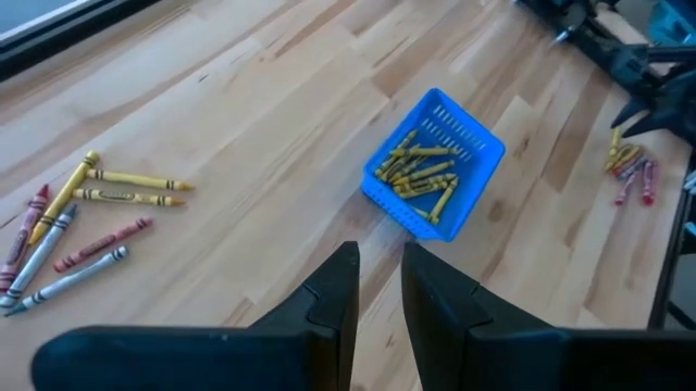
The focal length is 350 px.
Is the pink crayon seen at (x=76, y=259) placed to the right of the hand? Return JSON.
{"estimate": false}

Quick one: in the image, is the blue basket seen at (x=450, y=129) right of the pink crayon seen at (x=76, y=259) or left of it? Return JSON.
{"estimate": "right"}

Along the image's horizontal axis, which side of the yellow crayon seen at (x=98, y=174) do the jaws fall on? Return JSON.
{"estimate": "right"}

camera-relative depth of the pink crayon seen at (x=76, y=259) versus the blue basket seen at (x=450, y=129): farther or closer? Return JSON.
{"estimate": "closer"}

To bring the pink crayon seen at (x=76, y=259) over to the yellow crayon seen at (x=98, y=174), does the robot need to move it down or up in the image? Return JSON.
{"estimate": "up"}

